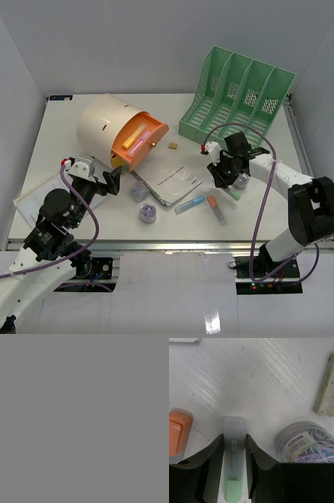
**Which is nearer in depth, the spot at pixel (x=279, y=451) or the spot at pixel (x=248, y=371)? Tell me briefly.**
The spot at pixel (x=248, y=371) is in front.

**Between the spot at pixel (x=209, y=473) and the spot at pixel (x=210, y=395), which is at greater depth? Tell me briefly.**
The spot at pixel (x=210, y=395) is the more distant one.

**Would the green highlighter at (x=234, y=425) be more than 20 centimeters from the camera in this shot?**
no

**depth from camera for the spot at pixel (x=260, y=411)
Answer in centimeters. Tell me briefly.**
I'd estimate 13.7 centimeters.

